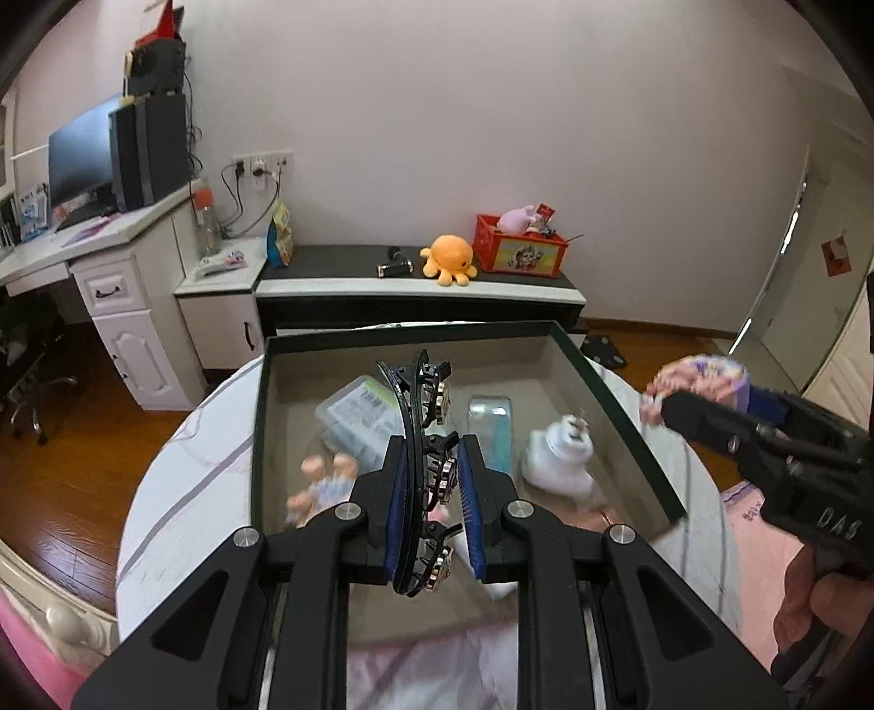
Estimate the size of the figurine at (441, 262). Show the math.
Physical size ≈ 16.6 cm
Edge pixels: (424, 265), (472, 257)
Size in pixels = √((472 − 424)² + (265 − 257)²) = 49 px
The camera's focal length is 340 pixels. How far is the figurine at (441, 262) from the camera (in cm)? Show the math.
Depth = focal length × physical size ÷ size in pixels = 340 × 16.6 ÷ 49 = 115.2 cm
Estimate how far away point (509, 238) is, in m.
1.14
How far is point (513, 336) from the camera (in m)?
0.33
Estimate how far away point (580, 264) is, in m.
1.50
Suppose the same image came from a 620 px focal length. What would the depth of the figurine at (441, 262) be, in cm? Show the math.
Depth = focal length × physical size ÷ size in pixels = 620 × 16.6 ÷ 49 = 210.0 cm
